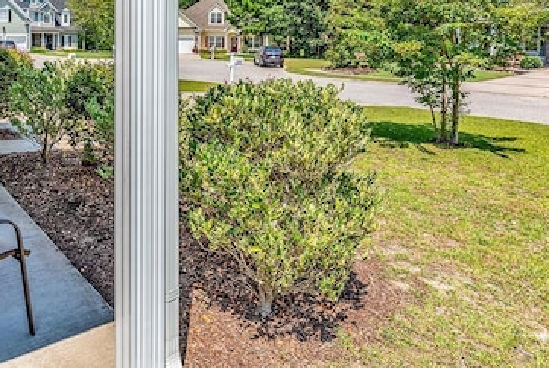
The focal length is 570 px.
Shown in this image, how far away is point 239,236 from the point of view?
10.1ft

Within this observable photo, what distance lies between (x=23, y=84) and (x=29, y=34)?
126ft

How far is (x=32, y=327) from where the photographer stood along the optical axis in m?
2.90

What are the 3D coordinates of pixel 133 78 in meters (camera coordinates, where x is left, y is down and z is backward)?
(0.52, -0.39, -2.03)

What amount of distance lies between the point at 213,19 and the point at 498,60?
39153mm

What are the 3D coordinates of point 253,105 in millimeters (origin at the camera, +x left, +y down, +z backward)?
(139, -497, -3604)

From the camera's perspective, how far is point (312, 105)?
149 inches

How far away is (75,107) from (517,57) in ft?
21.0

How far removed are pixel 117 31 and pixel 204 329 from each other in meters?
1.79

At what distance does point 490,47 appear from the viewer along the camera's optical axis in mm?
8325

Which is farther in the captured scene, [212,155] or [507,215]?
[507,215]

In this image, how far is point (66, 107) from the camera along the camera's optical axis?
592 cm

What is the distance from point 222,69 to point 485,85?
1222 cm

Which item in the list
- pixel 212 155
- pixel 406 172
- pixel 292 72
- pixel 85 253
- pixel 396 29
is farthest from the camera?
pixel 292 72

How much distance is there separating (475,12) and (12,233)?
21.9 ft

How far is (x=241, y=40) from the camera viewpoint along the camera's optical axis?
142ft

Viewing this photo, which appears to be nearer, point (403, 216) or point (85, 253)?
point (85, 253)

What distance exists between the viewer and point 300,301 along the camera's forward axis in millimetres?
3580

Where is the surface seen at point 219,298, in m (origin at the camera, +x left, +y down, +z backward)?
(0.34, 0.70, -3.57)

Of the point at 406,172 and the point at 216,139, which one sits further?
the point at 406,172

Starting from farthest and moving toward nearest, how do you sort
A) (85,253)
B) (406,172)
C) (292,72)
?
(292,72) > (406,172) > (85,253)

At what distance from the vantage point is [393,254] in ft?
15.0

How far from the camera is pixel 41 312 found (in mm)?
3117
